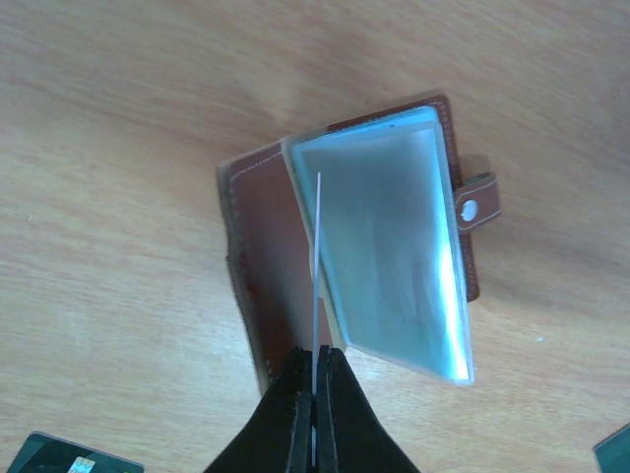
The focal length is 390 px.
Along the camera's viewing axis, the spot at <63, 36> is fourteen centimetres out.
Along the camera's viewing axis, the spot at <602, 285> is twenty-three centimetres out.
Along the camera's viewing axis, the spot at <459, 57> is seventeen centimetres out.
Along the camera's viewing axis, the spot at <486, 153> is nineteen centimetres out.
Along the camera's viewing axis, the spot at <133, 358> is seventeen centimetres out.
Along the camera's viewing axis, the spot at <174, 346> is eighteen centimetres out.
The actual distance between the spot at <133, 358> and the spot at <602, 285> is close to twenty-six centimetres.
